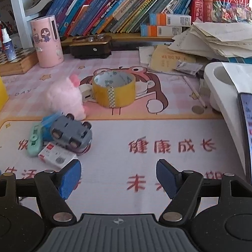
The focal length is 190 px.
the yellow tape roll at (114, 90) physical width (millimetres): 84
